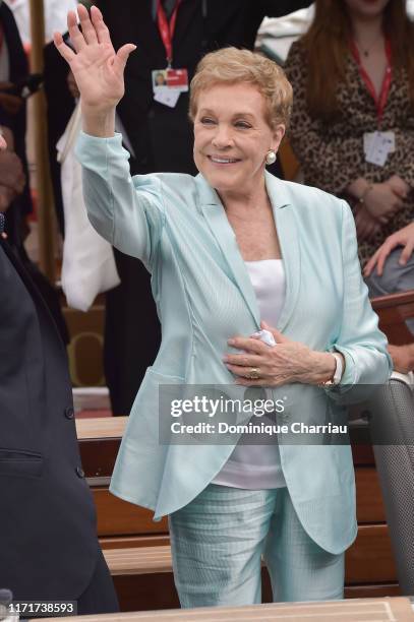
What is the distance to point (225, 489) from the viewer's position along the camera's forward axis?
4539 millimetres

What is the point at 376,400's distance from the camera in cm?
507

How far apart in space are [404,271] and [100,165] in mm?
2884

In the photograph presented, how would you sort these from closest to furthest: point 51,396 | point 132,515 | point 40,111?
1. point 51,396
2. point 132,515
3. point 40,111

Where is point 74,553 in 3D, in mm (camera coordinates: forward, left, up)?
(4316, 242, -444)

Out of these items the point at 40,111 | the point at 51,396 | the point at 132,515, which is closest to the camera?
the point at 51,396

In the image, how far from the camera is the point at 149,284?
787 cm

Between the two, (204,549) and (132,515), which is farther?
(132,515)

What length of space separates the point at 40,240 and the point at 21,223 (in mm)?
1399

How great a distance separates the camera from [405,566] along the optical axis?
16.0 feet

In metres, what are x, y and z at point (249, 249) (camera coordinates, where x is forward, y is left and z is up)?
(4.70, -0.09, 0.12)

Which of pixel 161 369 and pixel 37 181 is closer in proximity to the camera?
pixel 161 369

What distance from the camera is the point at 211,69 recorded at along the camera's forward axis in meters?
4.59

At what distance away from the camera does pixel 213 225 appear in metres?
4.63

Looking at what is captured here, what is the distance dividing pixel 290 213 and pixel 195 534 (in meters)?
0.70

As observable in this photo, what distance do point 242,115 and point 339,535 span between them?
0.86m

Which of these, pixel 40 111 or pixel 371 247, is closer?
pixel 371 247

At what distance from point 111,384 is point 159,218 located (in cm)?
361

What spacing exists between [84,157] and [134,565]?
2.25 meters

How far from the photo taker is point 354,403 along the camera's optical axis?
5.04 m

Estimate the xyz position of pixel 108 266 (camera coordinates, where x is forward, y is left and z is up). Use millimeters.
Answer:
(7738, 324, 145)

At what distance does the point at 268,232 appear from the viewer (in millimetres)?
4770

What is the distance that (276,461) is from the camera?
459cm
